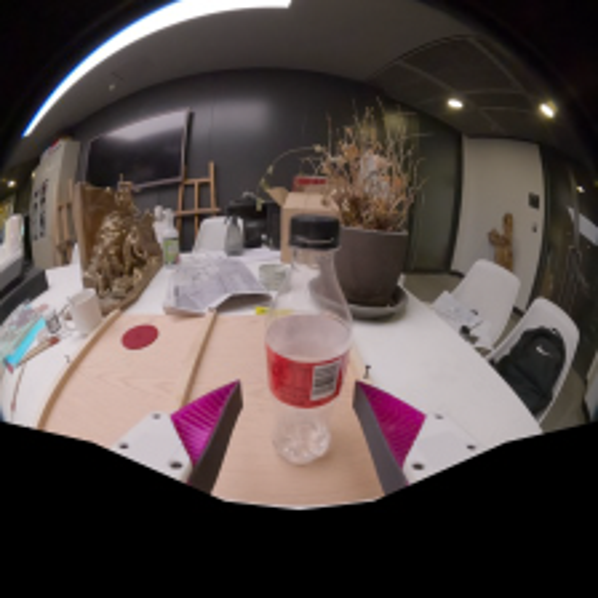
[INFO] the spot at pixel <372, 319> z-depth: 0.521 meters.
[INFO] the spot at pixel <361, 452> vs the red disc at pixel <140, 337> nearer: The spot at pixel <361, 452>.
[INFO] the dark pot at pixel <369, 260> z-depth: 0.475 meters.
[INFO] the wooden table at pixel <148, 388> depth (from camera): 0.280 meters.
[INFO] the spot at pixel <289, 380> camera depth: 0.152 meters.
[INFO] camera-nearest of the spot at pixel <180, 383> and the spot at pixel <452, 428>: The spot at pixel <452, 428>.
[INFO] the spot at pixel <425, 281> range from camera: 3.089 meters.
